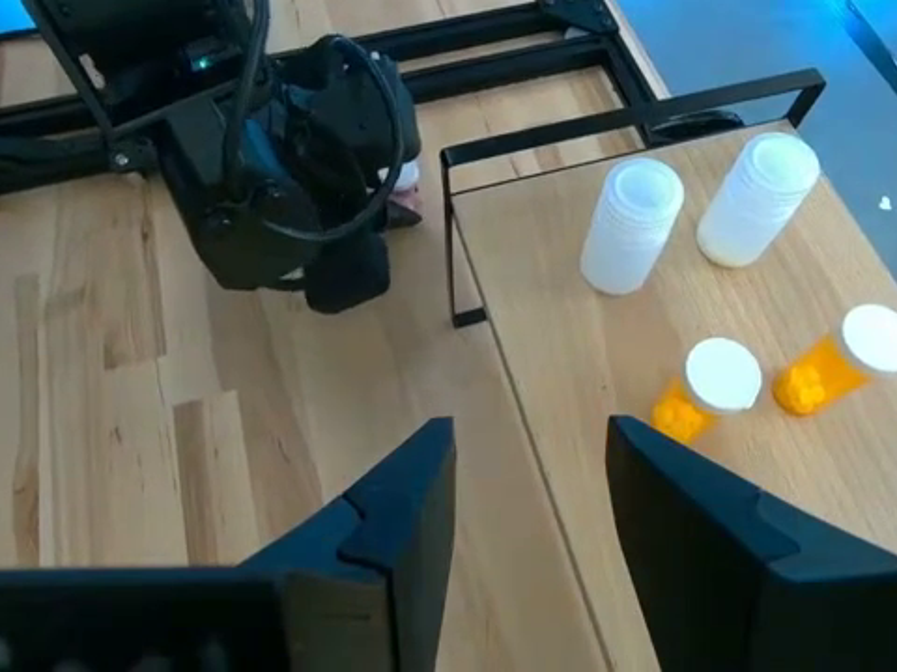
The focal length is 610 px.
Identify the yellow bottle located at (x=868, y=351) and give its position relative to the camera as x, y, z in millimetres, using the axes x right, y down, z forward.
(136, 5, 212)

